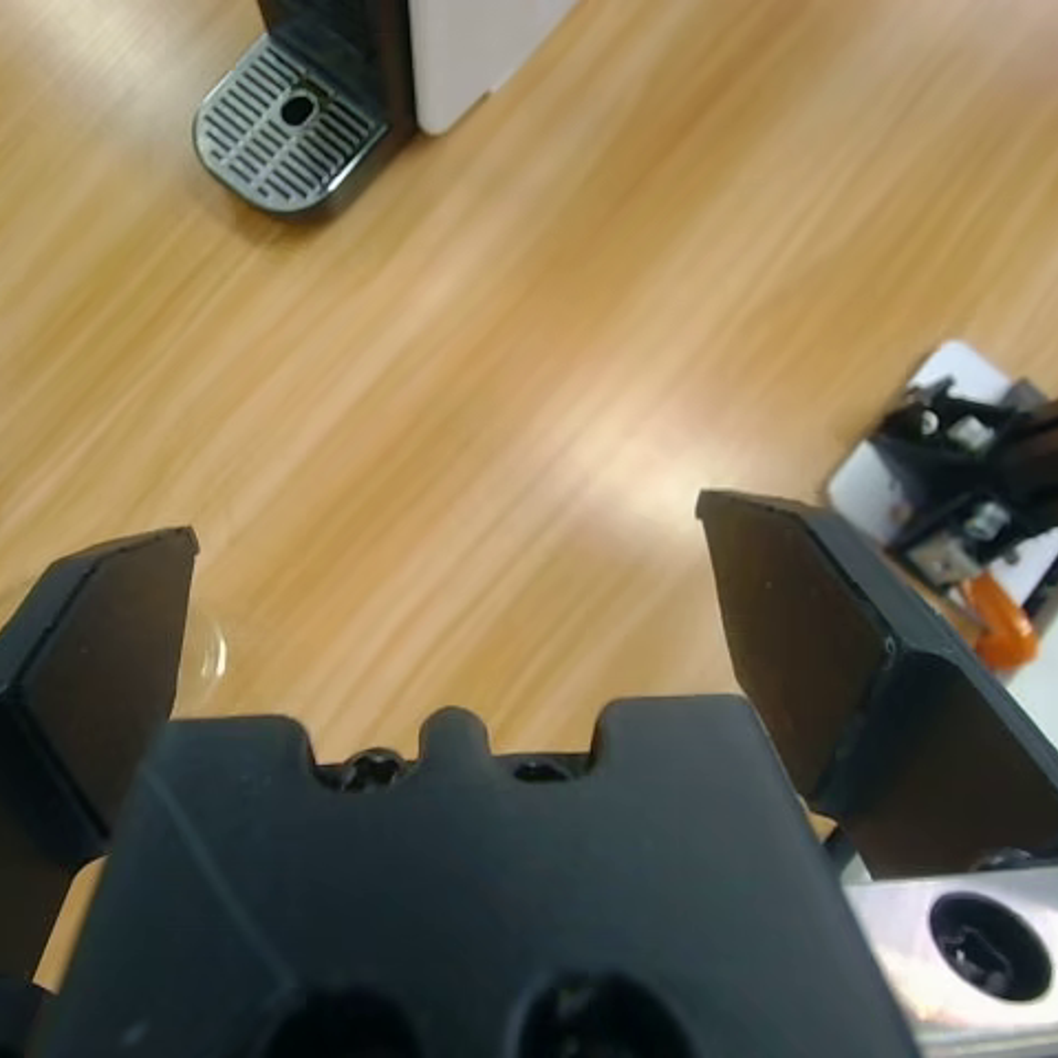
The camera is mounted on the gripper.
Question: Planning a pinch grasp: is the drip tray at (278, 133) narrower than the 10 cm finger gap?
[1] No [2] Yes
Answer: 2

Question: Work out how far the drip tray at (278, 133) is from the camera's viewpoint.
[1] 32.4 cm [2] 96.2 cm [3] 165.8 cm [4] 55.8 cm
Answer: 1

